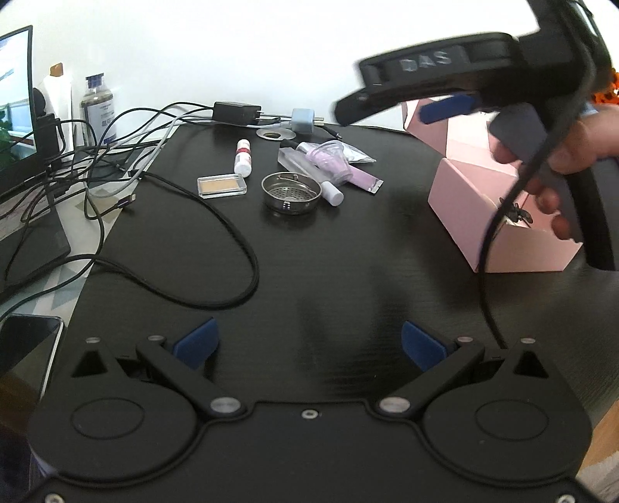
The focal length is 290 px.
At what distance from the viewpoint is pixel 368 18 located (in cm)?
37.7

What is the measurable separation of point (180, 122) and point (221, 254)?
0.33 meters

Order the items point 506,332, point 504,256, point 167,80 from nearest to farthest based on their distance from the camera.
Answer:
point 506,332 → point 504,256 → point 167,80

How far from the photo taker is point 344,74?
445mm

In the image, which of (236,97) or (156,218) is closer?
(156,218)

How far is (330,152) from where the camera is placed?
33.6 centimetres

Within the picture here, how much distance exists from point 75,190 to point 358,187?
1.165 feet

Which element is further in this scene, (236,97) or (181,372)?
(236,97)

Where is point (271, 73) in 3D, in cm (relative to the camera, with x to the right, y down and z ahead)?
(-6.6, -30.7, 42.7)

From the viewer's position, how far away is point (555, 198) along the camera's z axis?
12.3 centimetres

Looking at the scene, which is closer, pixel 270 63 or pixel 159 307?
pixel 159 307

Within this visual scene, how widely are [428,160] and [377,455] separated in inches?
18.02

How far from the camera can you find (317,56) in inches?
16.44

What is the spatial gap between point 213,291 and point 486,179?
1.024ft

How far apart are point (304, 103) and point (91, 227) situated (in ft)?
1.31

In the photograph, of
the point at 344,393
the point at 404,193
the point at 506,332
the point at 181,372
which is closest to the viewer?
the point at 181,372

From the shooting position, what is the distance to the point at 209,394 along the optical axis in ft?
0.20

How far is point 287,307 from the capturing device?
17.6 cm

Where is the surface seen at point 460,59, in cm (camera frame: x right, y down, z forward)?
(6.6, -8.4, 9.3)

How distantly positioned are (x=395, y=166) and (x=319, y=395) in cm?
32.6

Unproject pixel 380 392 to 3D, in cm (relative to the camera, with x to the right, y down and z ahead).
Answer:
(3.8, 7.6, 14.0)

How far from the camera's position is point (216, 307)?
0.546ft

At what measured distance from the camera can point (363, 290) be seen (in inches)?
7.71
